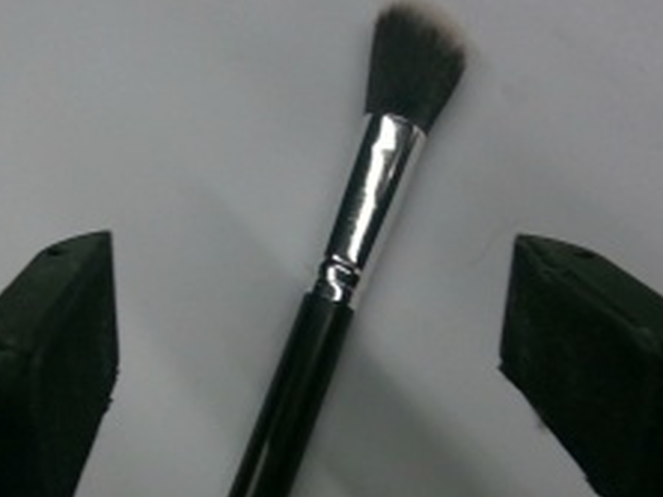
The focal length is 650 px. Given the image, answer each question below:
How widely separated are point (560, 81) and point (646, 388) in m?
0.111

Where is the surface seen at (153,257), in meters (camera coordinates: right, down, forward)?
(-0.044, 0.002, 0.154)

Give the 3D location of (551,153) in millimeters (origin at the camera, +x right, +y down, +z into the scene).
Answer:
(52, -23, 161)

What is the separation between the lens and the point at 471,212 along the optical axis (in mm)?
156

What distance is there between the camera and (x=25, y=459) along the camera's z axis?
6.4 cm

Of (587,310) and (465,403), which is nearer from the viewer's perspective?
(587,310)

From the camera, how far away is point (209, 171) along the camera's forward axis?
0.161 meters

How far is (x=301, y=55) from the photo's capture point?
6.70 inches

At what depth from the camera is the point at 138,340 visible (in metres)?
0.148

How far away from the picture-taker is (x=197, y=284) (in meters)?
0.152

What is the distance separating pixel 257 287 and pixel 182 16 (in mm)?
81

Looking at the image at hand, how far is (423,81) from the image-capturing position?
157mm

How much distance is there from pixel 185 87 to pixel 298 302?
65mm

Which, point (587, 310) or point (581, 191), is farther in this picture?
point (581, 191)

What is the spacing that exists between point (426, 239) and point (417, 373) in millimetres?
31

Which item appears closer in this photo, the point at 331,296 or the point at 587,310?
the point at 587,310

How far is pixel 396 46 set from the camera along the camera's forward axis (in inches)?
6.27

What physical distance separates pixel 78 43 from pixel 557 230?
0.134 m

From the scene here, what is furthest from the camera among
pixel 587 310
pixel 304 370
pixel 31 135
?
pixel 31 135

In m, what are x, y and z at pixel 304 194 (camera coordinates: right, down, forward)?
(-0.007, -0.013, 0.158)

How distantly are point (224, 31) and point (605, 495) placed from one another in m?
0.141

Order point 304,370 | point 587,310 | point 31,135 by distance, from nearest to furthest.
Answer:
1. point 587,310
2. point 304,370
3. point 31,135

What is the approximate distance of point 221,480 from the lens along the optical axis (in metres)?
0.139
